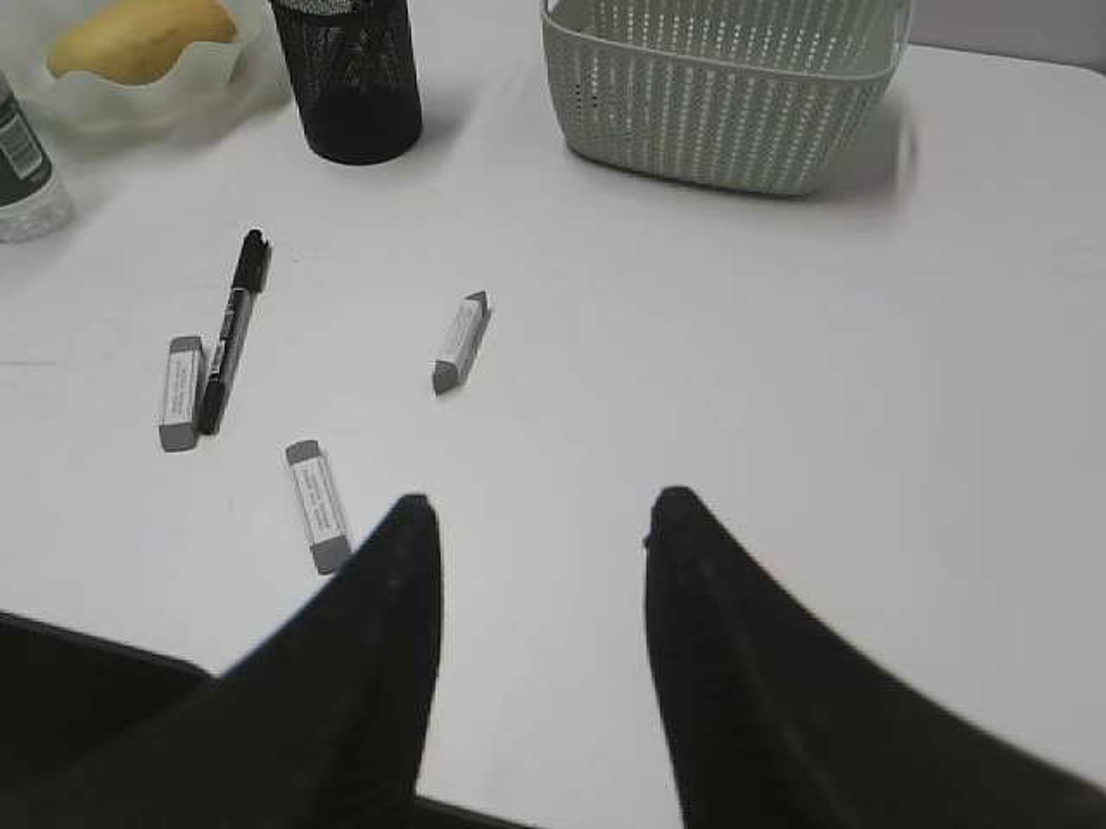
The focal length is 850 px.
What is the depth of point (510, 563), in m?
0.354
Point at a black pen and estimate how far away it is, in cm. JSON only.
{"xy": [247, 284], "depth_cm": 44.7}
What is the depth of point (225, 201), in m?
0.497
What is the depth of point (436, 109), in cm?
55.9
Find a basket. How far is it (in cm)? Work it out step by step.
Position in the image: (719, 94)
Edge pixels: (552, 97), (880, 97)
Apparent size = 880 − 552 = 328 px
True size ≈ 18.1 cm
Depth = focal length × true size ÷ apparent size = 850 × 18.1 ÷ 328 = 46.9 cm
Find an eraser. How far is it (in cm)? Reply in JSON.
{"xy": [185, 349], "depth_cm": 41.4}
